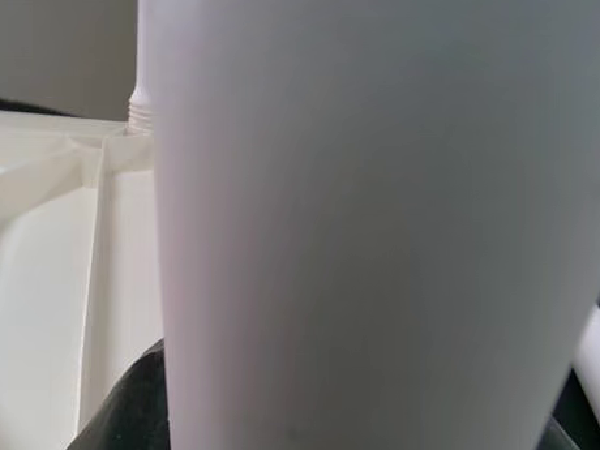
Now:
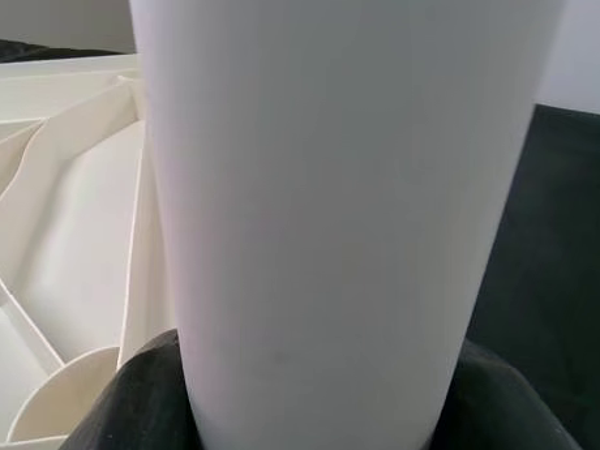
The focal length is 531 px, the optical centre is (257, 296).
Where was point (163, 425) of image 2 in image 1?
on the gripper
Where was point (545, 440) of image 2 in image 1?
on the gripper
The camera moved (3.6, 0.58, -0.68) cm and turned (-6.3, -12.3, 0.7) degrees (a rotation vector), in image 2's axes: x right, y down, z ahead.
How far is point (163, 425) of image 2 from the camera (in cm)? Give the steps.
Same point in image 1: it moves with the camera, so can't triangulate
Estimated depth ≈ 6.5 cm
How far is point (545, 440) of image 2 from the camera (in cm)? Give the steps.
Same point in image 1: it moves with the camera, so can't triangulate
Estimated depth ≈ 6.0 cm
